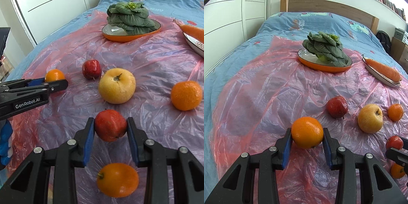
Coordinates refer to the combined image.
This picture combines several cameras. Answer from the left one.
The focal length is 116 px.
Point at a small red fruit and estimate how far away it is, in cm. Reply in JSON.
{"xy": [110, 125], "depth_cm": 10.7}
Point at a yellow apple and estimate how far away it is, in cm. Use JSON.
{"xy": [117, 85], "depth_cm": 14.8}
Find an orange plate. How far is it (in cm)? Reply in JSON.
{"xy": [114, 37], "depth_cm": 26.0}
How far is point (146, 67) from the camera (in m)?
0.19
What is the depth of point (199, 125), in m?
0.11
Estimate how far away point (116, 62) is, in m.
0.21
